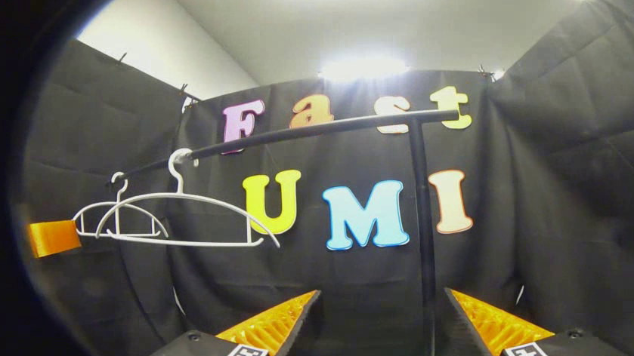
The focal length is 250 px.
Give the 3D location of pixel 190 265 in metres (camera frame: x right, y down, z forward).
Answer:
(-0.694, 0.479, 1.066)

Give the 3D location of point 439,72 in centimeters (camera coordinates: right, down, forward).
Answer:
(61.2, -66.6, 107.1)

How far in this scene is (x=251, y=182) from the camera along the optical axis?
1.167 meters

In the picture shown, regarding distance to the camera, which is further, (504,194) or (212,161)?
(212,161)

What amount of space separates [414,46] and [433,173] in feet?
7.360

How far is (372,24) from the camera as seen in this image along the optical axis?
202.9cm

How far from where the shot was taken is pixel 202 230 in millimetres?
1127

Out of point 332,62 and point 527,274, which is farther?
point 332,62

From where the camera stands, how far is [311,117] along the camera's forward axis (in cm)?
118.3

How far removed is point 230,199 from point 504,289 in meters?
1.368

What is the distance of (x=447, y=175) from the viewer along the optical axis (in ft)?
2.943

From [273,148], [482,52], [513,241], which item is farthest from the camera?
[482,52]

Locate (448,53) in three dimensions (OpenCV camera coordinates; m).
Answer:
(1.438, -1.759, 2.245)

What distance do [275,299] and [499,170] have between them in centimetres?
117.1

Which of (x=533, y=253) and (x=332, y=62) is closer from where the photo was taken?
(x=533, y=253)

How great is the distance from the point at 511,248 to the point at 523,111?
2.126 ft

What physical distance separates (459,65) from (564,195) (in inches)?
109.79

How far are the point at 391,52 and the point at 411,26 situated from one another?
1.706 ft

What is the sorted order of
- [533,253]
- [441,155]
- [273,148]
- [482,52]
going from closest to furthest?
[533,253] → [441,155] → [273,148] → [482,52]

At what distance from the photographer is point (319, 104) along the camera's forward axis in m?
1.196

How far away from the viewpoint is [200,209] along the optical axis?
1.165 meters

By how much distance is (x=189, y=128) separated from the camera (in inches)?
54.13

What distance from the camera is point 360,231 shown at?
938 millimetres
